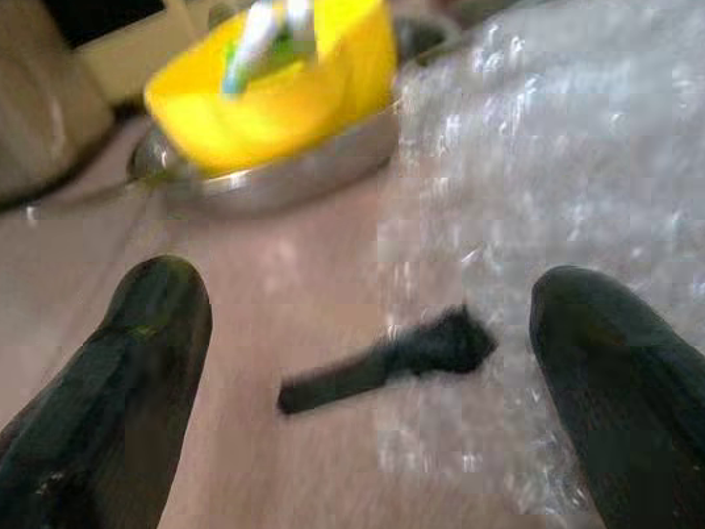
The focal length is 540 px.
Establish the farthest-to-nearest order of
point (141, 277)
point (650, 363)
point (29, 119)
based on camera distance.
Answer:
1. point (29, 119)
2. point (141, 277)
3. point (650, 363)

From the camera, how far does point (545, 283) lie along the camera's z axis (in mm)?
95

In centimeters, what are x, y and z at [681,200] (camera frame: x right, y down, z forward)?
(6.2, -1.2, 10.1)

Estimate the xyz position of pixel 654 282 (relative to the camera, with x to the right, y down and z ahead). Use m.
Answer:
(0.056, 0.003, 0.099)

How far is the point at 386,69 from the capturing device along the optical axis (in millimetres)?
212

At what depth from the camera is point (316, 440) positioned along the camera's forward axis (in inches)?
4.78

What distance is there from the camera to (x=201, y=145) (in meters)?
0.20

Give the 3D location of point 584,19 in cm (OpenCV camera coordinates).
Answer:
(5.2, -5.5, 12.3)

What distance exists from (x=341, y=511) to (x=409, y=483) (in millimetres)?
15

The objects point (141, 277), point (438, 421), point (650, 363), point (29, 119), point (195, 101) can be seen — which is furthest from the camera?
point (29, 119)

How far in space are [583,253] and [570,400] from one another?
35mm

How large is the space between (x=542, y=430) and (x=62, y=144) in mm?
355

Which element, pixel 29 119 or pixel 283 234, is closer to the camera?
pixel 283 234

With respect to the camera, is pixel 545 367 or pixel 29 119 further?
pixel 29 119

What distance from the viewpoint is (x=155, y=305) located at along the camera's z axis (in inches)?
3.18

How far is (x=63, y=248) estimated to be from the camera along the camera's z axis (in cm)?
27.6

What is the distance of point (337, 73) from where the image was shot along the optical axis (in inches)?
7.20

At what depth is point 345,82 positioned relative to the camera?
0.19 m

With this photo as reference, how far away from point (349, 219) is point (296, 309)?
47 millimetres

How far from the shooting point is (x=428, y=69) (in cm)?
13.0

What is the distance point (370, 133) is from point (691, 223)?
0.408 ft

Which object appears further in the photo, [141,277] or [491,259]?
[491,259]

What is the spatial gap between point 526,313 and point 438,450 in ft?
0.11
